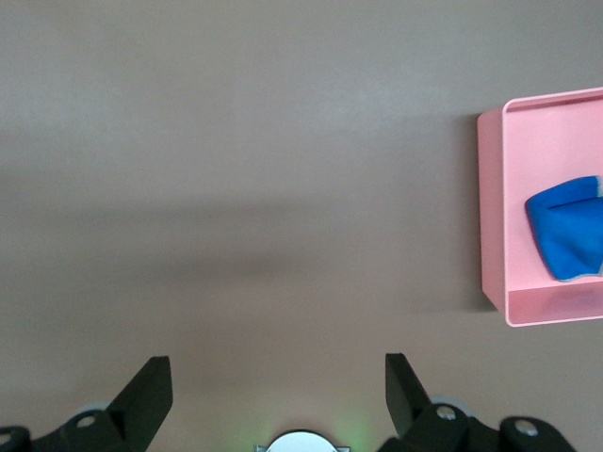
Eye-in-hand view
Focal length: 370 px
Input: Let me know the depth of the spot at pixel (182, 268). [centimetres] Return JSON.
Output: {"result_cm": 63.7}
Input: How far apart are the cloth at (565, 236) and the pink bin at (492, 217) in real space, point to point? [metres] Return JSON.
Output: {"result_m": 0.131}
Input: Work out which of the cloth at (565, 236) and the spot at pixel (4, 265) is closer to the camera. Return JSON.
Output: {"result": "cloth at (565, 236)"}
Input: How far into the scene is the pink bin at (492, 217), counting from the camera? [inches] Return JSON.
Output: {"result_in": 21.4}
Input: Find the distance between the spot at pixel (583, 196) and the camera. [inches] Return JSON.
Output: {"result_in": 22.3}
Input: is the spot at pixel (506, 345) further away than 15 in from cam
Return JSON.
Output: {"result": true}
